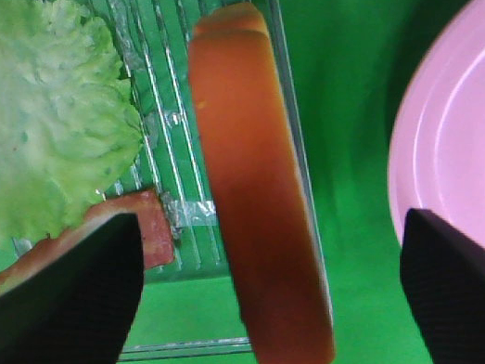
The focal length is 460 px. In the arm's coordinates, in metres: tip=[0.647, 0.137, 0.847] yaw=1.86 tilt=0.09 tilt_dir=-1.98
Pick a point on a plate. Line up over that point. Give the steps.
Plate: pixel (478, 153)
Where the gripper would land: (269, 243)
Gap right in the picture ≈ 0.095 m
Gap up in the picture ≈ -0.011 m, after correcting for the viewing angle (in raw pixels, the point is above the landing spot)
Picture right, in the arm's axes = (cos(yaw), sin(yaw)) = (cos(1.86), sin(1.86)) = (-0.285, 0.958)
Picture up, in the arm's axes = (-sin(yaw), cos(yaw)) = (-0.958, -0.285)
Move = gap right × picture right + gap up × picture up = 0.095 × (-0.285, 0.958) + (-0.011) × (-0.958, -0.285) = (-0.017, 0.094) m
Goal = tip + move = (0.647, 0.137) + (-0.017, 0.094) = (0.630, 0.231) m
Length of the move = √((-0.017)² + 0.094²) = 0.096 m
Lined up already (within 0.02 m)? 0.096 ≥ 0.02, so no
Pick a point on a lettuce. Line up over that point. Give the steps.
Lettuce: pixel (58, 135)
Where the gripper would land: (269, 243)
Gap right in the picture ≈ -0.107 m
Gap up in the picture ≈ -0.008 m, after correcting for the viewing angle (in raw pixels, the point is above the landing spot)
Picture right, in the arm's axes = (cos(yaw), sin(yaw)) = (cos(1.86), sin(1.86)) = (-0.285, 0.958)
Picture up, in the arm's axes = (-sin(yaw), cos(yaw)) = (-0.958, -0.285)
Move = gap right × picture right + gap up × picture up = -0.107 × (-0.285, 0.958) + (-0.008) × (-0.958, -0.285) = (0.038, -0.100) m
Goal = tip + move = (0.647, 0.137) + (0.038, -0.100) = (0.685, 0.037) m
Length of the move = √(0.038² + (-0.100)²) = 0.107 m
Lined up already (within 0.02 m)? 0.107 ≥ 0.02, so no
